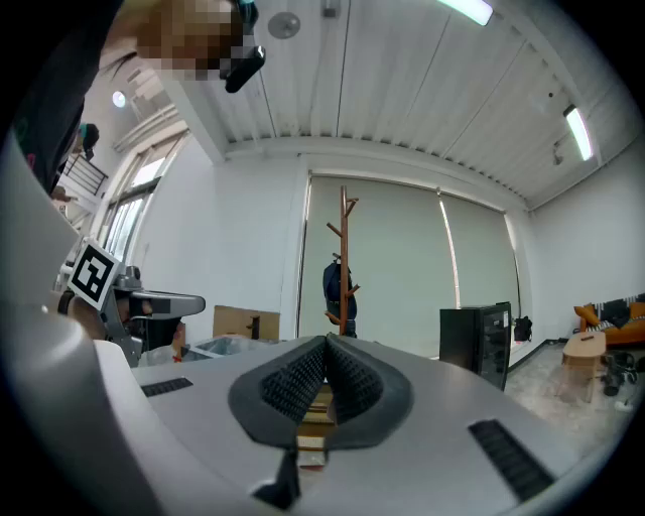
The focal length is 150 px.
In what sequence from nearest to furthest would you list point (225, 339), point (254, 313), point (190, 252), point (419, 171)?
point (225, 339) < point (254, 313) < point (190, 252) < point (419, 171)

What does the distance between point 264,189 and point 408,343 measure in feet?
7.359

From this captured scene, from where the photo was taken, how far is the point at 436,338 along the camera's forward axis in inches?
53.38

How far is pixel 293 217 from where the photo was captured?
1.441 metres

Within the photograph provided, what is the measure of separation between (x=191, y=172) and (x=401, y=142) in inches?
114.97

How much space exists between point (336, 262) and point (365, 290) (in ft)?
2.940

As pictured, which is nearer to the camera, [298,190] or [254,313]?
[254,313]

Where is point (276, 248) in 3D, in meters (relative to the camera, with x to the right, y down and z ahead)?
(-0.445, -0.081, 1.366)

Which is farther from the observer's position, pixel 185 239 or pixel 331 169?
pixel 331 169

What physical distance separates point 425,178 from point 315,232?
1715mm

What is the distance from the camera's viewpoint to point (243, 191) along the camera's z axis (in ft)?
4.968

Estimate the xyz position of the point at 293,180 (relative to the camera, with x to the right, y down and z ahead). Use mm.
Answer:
(-345, -847, 1567)

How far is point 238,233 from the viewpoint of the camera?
1.389m

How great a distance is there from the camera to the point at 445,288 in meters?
1.502

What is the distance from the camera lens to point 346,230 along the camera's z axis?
73.9 cm

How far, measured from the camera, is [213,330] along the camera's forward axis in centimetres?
110.7

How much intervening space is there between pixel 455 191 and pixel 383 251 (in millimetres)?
1662

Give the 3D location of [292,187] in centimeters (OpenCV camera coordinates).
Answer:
(-34.6, -74.8, 154.1)

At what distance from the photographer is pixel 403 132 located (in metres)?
1.452

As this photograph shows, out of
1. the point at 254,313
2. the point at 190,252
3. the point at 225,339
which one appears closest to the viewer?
the point at 225,339

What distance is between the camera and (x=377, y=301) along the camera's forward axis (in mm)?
1457

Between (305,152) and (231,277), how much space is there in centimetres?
164.2

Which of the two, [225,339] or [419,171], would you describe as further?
[419,171]
